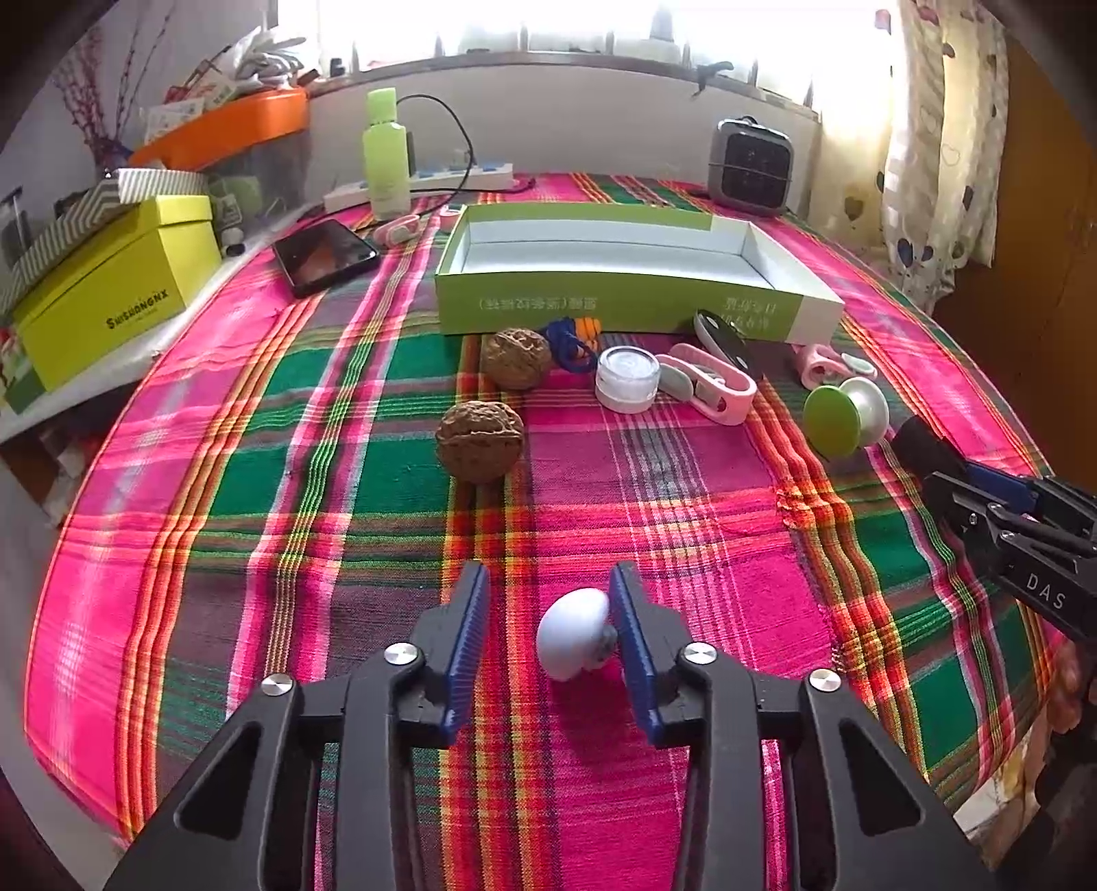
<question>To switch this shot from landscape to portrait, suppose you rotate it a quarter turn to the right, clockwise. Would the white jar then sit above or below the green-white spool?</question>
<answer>Above.</answer>
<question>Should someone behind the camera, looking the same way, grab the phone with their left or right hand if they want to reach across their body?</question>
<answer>Right.</answer>
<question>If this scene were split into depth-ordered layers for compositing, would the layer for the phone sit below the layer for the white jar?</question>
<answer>Yes.</answer>
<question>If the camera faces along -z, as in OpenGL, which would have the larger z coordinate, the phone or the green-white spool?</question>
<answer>The green-white spool.</answer>
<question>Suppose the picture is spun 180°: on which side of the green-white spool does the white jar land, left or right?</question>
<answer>Right.</answer>
